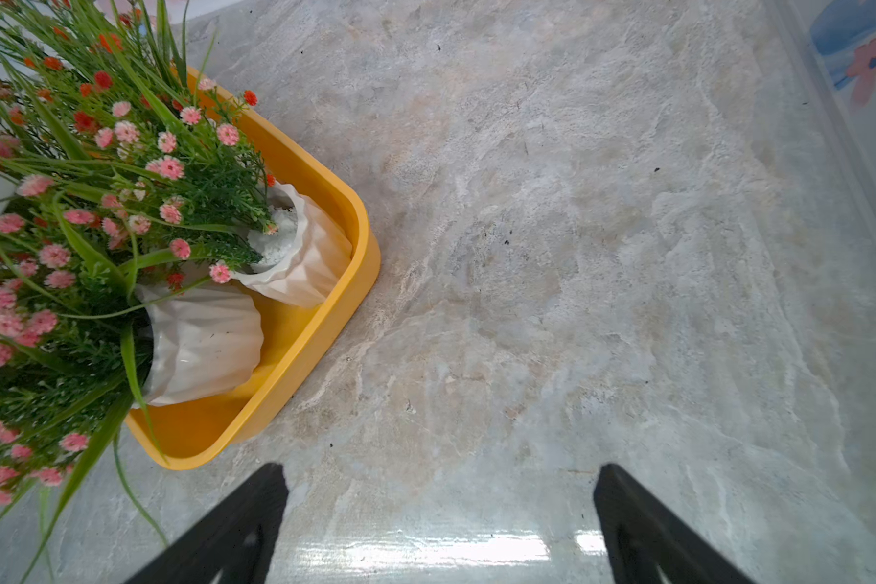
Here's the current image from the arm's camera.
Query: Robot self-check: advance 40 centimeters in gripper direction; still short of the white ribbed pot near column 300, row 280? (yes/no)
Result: no
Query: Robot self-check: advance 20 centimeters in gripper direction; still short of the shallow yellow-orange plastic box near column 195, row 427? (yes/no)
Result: no
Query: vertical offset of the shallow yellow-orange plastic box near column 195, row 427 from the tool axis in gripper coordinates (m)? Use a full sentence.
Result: The up/down offset of the shallow yellow-orange plastic box near column 195, row 427 from the tool axis, in gripper coordinates, is 0.157 meters down.
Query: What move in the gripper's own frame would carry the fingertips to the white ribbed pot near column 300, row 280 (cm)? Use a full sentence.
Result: The hand-frame displacement from the fingertips to the white ribbed pot near column 300, row 280 is 13.0 centimeters to the left, 3.2 centimeters down and 20.2 centimeters forward.
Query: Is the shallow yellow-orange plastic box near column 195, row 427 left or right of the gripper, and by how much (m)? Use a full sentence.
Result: I need to move sideways to line up with the shallow yellow-orange plastic box near column 195, row 427, and the move is 0.238 meters to the left.
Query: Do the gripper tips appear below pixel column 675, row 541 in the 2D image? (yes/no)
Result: No.
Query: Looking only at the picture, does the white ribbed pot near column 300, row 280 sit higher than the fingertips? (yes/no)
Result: Yes.
